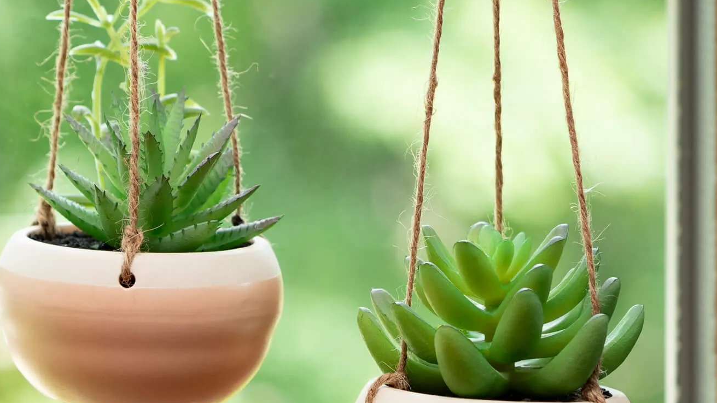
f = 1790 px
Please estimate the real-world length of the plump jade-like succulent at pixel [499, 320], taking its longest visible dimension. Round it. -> ~10 centimetres
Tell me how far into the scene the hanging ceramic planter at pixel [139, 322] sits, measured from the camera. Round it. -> ~65 centimetres
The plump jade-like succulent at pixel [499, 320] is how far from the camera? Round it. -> ~63 centimetres
